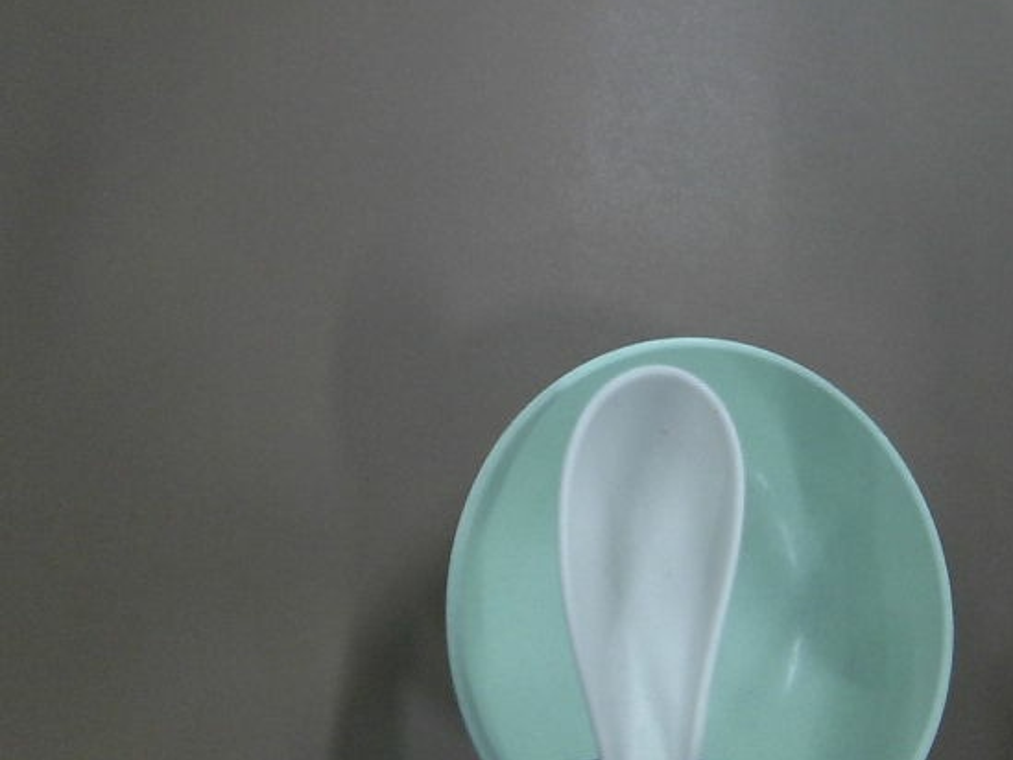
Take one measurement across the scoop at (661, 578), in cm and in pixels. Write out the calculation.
Physical size: about 3.3 cm
Edges: (561, 578), (731, 578)
Apparent size = 731 - 561 = 170 px
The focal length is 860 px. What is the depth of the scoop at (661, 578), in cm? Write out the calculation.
Distance = focal length * physical size / apparent size = 860 * 3.3 / 170 = 16.7 cm
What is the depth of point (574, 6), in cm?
32.7
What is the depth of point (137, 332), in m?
0.252
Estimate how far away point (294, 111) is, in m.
0.285
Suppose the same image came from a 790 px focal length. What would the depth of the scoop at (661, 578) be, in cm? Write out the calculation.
Distance = focal length * physical size / apparent size = 790 * 3.3 / 170 = 15.3 cm
